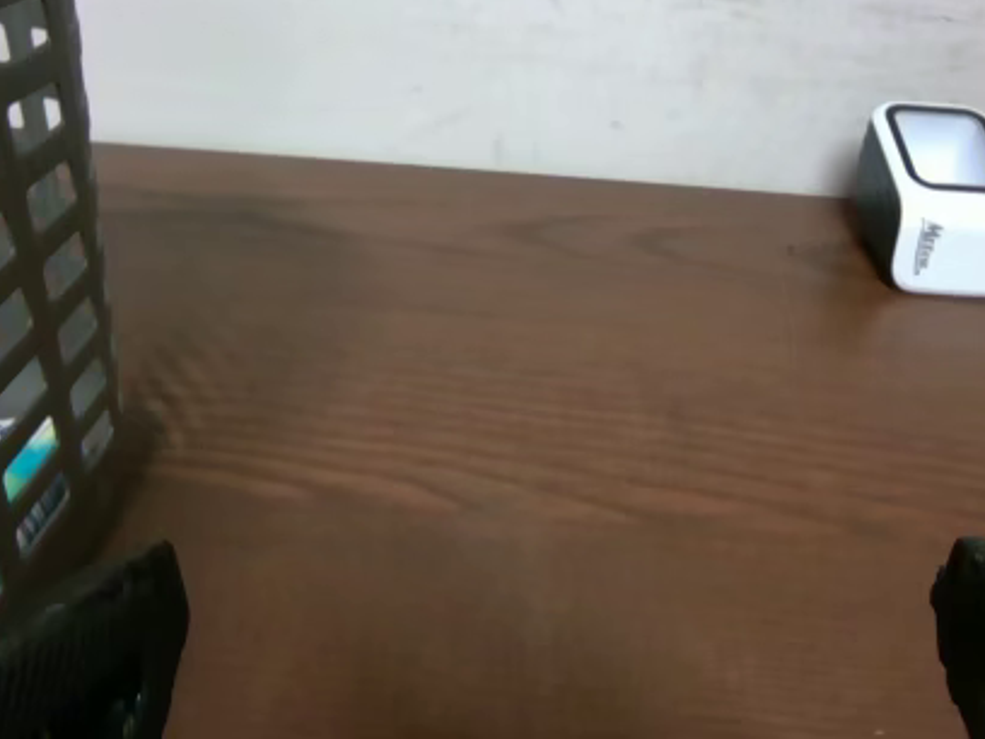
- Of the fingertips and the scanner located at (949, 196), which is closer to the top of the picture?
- The scanner located at (949, 196).
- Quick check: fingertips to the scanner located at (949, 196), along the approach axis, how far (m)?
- 0.370 m.
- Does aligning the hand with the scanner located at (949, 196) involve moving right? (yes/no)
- Yes.
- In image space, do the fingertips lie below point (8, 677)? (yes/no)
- No.
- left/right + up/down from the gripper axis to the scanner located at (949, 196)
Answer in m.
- Right by 0.233 m / down by 0.073 m.
